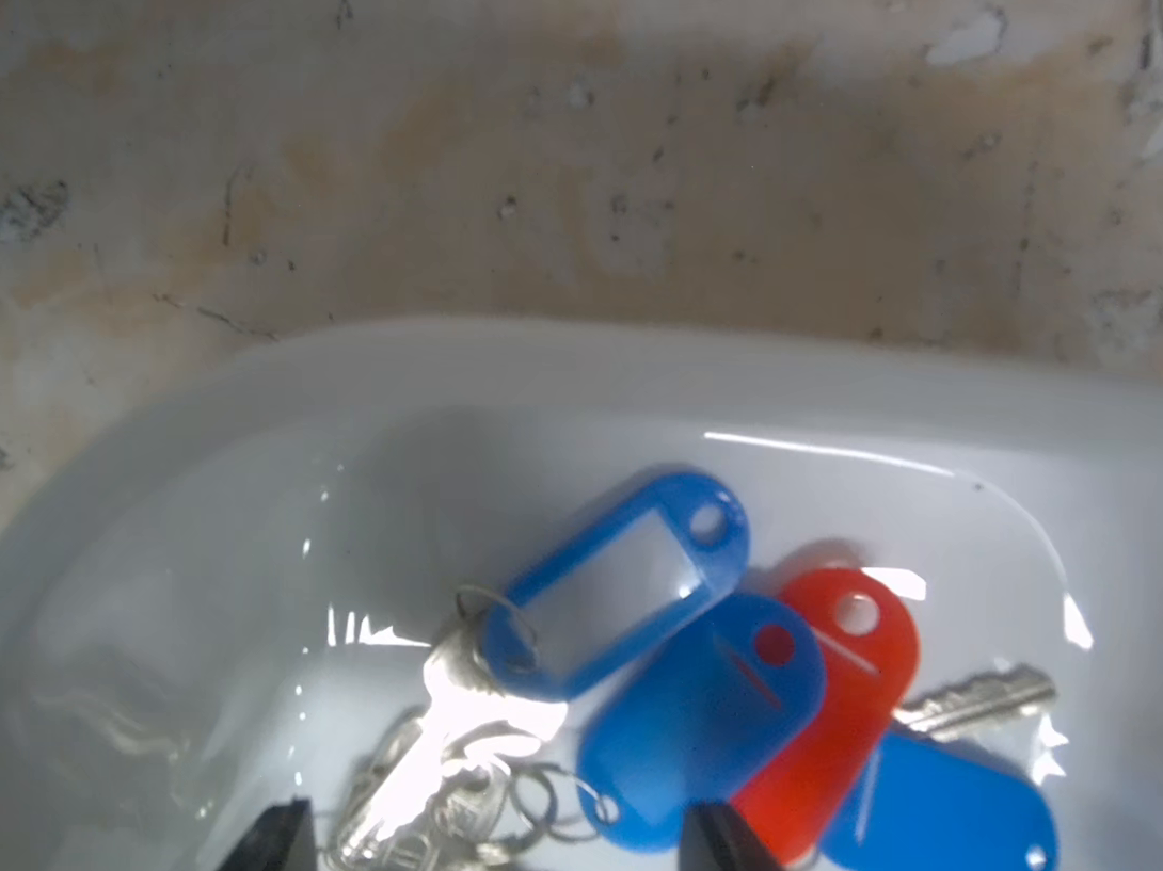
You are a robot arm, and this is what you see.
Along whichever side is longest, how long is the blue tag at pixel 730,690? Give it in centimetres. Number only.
4.6
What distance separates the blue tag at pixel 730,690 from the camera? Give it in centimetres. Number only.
11.0
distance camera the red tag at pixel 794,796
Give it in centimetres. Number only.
11.0
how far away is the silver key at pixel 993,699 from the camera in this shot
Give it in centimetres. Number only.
12.1
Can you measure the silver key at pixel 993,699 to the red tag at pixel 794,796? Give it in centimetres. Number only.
4.1
